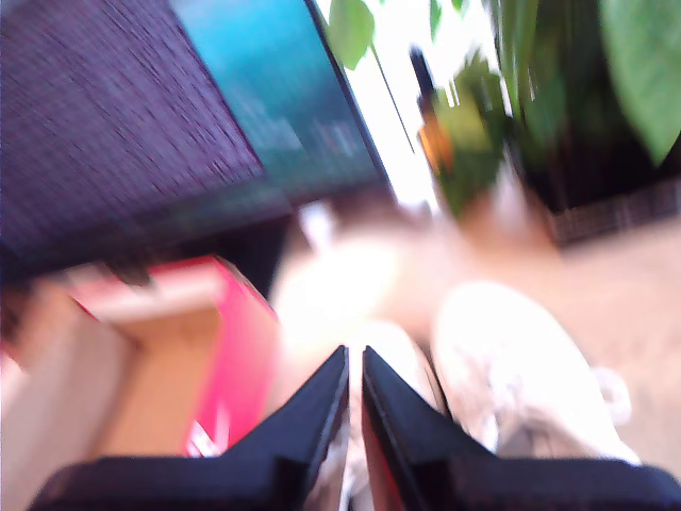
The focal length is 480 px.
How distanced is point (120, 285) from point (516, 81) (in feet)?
1.471

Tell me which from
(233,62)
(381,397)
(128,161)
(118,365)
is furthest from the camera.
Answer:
(118,365)

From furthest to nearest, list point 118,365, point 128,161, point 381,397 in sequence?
1. point 118,365
2. point 128,161
3. point 381,397

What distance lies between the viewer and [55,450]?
497 mm

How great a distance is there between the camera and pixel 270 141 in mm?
419

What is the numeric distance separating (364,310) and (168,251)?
0.730 ft

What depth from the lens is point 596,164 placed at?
46.7 centimetres

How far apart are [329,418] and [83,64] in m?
0.414

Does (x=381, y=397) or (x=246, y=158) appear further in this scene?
(x=246, y=158)

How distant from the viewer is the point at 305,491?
2.88 inches

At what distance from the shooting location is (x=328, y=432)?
9.0 centimetres

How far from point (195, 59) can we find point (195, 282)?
0.199 metres

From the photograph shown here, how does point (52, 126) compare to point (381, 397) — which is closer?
point (381, 397)

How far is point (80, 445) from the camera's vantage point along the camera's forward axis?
517mm

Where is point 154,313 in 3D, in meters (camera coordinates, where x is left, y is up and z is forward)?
(0.205, -0.062, 0.519)

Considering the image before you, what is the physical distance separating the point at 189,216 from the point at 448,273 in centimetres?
26.9

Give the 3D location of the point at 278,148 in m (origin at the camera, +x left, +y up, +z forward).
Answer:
(0.060, 0.094, 0.424)

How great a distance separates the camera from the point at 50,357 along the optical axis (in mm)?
498

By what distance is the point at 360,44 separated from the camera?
15.13 inches

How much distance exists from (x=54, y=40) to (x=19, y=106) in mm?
86

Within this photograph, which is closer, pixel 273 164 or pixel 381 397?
pixel 381 397

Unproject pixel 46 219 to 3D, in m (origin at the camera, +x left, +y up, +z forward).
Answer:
(0.326, 0.039, 0.528)

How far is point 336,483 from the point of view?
10.4cm
